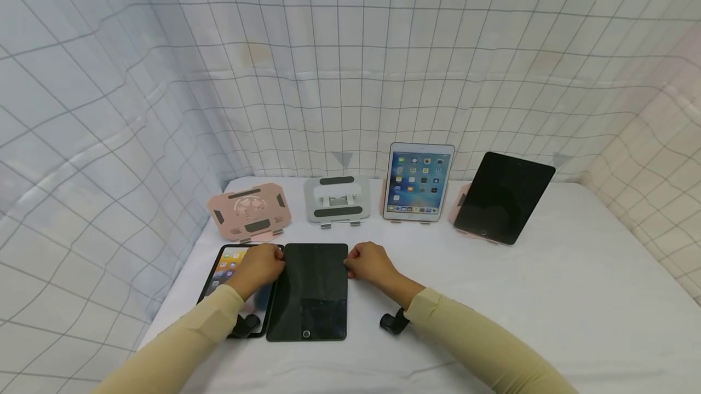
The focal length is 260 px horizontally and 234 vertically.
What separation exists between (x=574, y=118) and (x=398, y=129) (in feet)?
1.325

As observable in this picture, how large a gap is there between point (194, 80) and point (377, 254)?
51.1cm

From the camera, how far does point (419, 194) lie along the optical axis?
597 mm

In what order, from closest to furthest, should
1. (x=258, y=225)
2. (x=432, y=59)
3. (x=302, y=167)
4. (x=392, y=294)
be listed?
(x=392, y=294)
(x=432, y=59)
(x=258, y=225)
(x=302, y=167)

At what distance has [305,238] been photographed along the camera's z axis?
58.2 centimetres

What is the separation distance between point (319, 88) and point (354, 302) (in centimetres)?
47.5

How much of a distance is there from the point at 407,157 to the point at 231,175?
1.563 ft

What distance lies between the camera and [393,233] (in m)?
0.605

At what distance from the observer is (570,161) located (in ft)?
2.300

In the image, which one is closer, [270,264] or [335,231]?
[270,264]

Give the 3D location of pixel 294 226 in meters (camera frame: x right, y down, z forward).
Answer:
(-0.155, 0.073, 0.604)

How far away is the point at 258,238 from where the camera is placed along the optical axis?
57.6 cm

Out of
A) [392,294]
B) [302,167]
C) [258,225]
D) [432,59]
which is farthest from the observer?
[302,167]

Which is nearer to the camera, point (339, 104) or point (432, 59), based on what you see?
point (432, 59)

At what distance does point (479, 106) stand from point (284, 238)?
55.3 cm

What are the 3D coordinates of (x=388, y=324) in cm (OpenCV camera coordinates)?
(4.5, 23.7, 43.9)

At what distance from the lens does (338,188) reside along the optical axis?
667mm

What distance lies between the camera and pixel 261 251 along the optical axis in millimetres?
456

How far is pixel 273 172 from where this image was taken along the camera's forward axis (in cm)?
71.4

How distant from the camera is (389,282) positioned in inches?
16.62

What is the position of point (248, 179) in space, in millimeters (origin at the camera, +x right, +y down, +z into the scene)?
(-308, -54, 718)

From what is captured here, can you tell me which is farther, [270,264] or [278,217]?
[278,217]

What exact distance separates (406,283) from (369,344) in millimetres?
136
